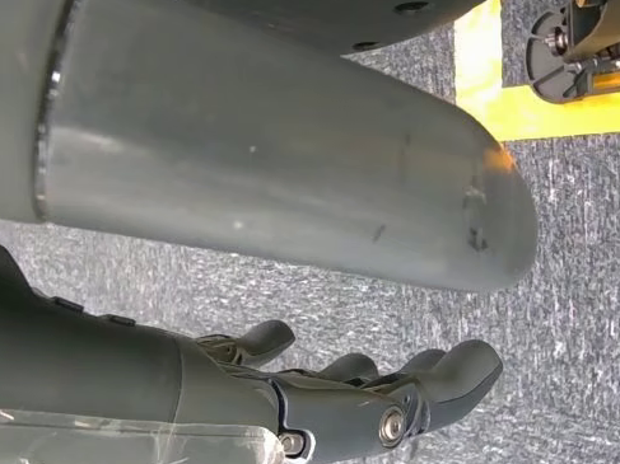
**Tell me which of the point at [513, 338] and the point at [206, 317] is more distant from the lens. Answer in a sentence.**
Of the point at [513, 338] and the point at [206, 317], the more distant from the viewpoint is the point at [206, 317].

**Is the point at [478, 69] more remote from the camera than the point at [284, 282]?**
no

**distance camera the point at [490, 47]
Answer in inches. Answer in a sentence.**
From the lens, the point at [490, 47] is about 20.9 inches away.

